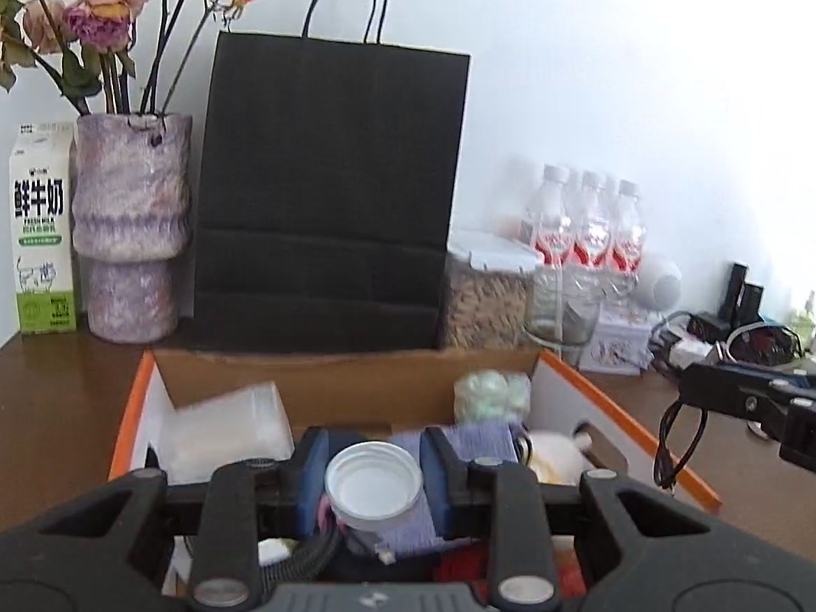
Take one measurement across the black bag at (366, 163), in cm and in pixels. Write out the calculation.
Real span ~ 25.1 cm
Endpoints: (203, 145), (455, 174)
Span in the image = sqrt((455 - 203)**2 + (174 - 145)**2) = 254 px
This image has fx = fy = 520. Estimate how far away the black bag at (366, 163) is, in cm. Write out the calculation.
Depth = focal length * real span / span in the image = 520 * 25.1 / 254 = 51.4 cm
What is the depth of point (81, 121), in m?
0.438
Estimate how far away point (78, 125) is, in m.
0.444
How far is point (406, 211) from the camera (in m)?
0.516
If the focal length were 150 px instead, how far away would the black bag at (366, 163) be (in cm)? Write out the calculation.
Depth = focal length * real span / span in the image = 150 * 25.1 / 254 = 14.8 cm
